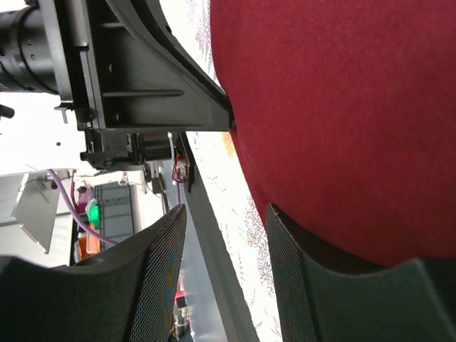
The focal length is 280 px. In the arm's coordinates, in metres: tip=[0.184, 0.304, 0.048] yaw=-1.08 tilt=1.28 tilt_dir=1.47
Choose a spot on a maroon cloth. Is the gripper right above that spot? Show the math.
Maroon cloth: at (340, 87)
Spot straight below the gripper: (270, 203)
Gap right in the picture ≈ 0.047 m
Gap up in the picture ≈ 0.063 m
Picture right, in the arm's axes = (cos(yaw), sin(yaw)) = (cos(-1.08), sin(-1.08)) = (0.471, -0.882)
Picture up, in the arm's axes = (-sin(yaw), cos(yaw)) = (0.882, 0.471)
Move = gap right × picture right + gap up × picture up = 0.047 × (0.471, -0.882) + 0.063 × (0.882, 0.471) = (0.078, -0.012) m
New position = tip + move = (0.184, 0.304) + (0.078, -0.012) = (0.262, 0.292) m
Distance to move = √(0.078² + (-0.012)²) = 0.079 m
Lined up (within 0.02 m)? 0.079 ≥ 0.02, so no
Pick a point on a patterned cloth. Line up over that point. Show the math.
Patterned cloth: at (187, 16)
Spot straight below the gripper: (270, 203)
Gap right in the picture ≈ -0.231 m
Gap up in the picture ≈ 0.140 m
Picture right, in the arm's axes = (cos(yaw), sin(yaw)) = (cos(-1.08), sin(-1.08)) = (0.471, -0.882)
Picture up, in the arm's axes = (-sin(yaw), cos(yaw)) = (0.882, 0.471)
Move = gap right × picture right + gap up × picture up = -0.231 × (0.471, -0.882) + 0.140 × (0.882, 0.471) = (0.015, 0.270) m
New position = tip + move = (0.184, 0.304) + (0.015, 0.270) = (0.199, 0.574) m
Distance to move = √(0.015² + 0.270²) = 0.270 m
Lined up before moving (within 0.02 m)? 0.270 ≥ 0.02, so no
